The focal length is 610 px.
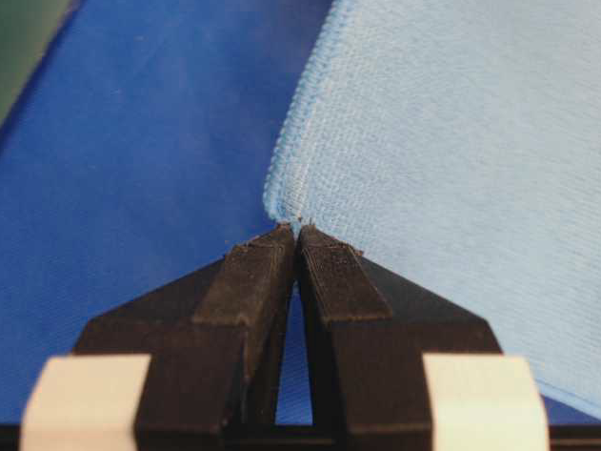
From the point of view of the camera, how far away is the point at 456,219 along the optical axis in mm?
192

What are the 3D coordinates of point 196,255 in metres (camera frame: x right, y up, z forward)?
(-0.038, -0.011, 0.220)

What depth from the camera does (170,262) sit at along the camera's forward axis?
0.725 feet

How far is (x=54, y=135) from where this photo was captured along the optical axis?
239 millimetres

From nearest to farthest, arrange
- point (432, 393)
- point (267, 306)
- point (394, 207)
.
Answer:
point (432, 393), point (267, 306), point (394, 207)

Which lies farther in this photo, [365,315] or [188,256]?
[188,256]

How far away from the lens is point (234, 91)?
0.235 metres

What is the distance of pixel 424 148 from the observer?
194 millimetres

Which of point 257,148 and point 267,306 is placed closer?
point 267,306

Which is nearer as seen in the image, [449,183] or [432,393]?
[432,393]

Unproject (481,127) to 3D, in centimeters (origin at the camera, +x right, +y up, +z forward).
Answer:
(5.9, 3.2, 19.7)

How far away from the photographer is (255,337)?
94 mm

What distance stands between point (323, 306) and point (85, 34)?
0.199 meters

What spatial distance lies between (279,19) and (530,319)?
147 mm

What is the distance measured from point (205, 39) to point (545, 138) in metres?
0.135

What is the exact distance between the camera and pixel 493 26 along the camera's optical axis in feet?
0.662

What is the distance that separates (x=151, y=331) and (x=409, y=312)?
0.040 m

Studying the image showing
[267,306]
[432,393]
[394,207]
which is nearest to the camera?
[432,393]

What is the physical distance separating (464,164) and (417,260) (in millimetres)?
35

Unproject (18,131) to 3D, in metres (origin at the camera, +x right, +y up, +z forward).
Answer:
(-0.113, 0.038, 0.240)

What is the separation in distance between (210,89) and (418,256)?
10.7 cm

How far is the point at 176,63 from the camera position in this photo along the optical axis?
24.1 cm

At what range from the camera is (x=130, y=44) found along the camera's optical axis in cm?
24.5
